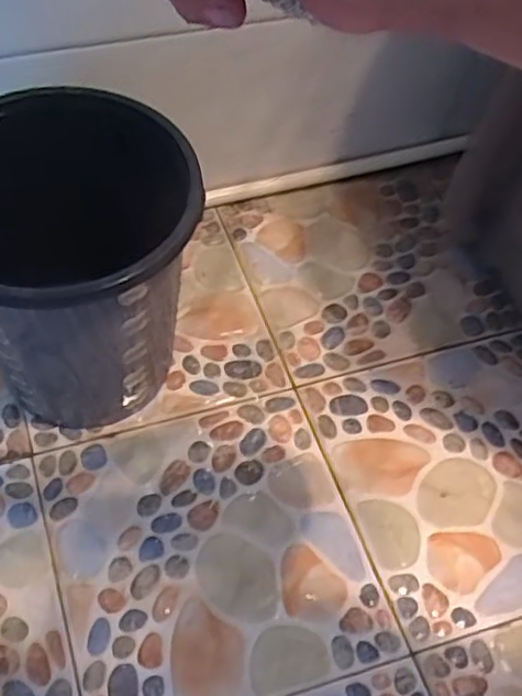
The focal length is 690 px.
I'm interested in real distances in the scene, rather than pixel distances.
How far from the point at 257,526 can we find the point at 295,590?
0.07 metres

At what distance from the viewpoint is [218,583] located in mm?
656

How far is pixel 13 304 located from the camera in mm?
509

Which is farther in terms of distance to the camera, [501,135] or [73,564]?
[501,135]

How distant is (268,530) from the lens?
2.297ft

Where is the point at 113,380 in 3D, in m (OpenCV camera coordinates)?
(-0.147, 0.033, 0.677)

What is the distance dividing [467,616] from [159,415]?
1.211 ft

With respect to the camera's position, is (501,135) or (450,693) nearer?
(450,693)

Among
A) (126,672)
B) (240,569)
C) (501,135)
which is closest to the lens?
(126,672)

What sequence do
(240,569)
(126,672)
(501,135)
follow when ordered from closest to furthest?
(126,672)
(240,569)
(501,135)

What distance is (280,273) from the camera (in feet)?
2.94

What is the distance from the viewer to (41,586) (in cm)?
63.4

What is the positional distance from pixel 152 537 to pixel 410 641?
264 mm

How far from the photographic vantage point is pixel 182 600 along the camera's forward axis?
64.3cm

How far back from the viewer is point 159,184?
27.31 inches

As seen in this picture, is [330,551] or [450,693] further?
[330,551]

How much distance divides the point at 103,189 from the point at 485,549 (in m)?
0.52

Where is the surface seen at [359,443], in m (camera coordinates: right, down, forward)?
(0.106, 0.105, 0.764)

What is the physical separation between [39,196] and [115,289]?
0.710ft

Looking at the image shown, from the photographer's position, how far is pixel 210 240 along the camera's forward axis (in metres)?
0.91

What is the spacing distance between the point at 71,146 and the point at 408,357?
442mm

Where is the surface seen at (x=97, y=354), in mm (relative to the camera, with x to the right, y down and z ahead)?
(-150, 6, 621)

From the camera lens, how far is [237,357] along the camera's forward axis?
0.81 m
